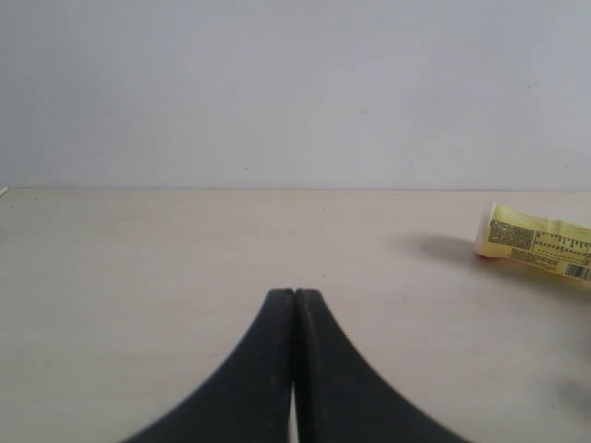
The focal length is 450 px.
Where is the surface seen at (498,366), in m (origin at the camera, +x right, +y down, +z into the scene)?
(0.173, 0.141, 0.389)

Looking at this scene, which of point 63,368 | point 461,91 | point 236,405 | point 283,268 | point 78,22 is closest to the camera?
point 236,405

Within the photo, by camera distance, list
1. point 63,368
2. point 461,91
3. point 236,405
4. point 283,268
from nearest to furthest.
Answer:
point 236,405
point 63,368
point 283,268
point 461,91

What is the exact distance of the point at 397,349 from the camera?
40.6 cm

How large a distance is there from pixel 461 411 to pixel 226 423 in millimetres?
342

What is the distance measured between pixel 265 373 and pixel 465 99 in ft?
2.176

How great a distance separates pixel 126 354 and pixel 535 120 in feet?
2.080

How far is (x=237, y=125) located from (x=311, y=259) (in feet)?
0.808

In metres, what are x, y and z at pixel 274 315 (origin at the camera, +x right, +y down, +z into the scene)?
(-0.004, 0.025, 0.099)

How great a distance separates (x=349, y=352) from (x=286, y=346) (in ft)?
0.040

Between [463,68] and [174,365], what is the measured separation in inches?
20.98

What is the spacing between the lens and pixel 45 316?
44.1cm

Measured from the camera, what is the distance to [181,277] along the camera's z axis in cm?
50.2

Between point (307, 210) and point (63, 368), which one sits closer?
point (63, 368)

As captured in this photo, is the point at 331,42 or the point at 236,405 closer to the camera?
the point at 236,405

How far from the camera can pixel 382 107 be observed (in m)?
0.664

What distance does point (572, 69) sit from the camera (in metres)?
0.647

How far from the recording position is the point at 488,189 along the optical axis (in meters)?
0.741

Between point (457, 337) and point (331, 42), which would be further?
point (331, 42)

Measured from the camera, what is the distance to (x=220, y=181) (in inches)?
28.13

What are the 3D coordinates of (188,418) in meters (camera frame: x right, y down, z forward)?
(-0.014, 0.030, 0.063)

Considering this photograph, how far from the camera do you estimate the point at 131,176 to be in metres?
0.703

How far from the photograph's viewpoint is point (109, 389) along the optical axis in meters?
0.363
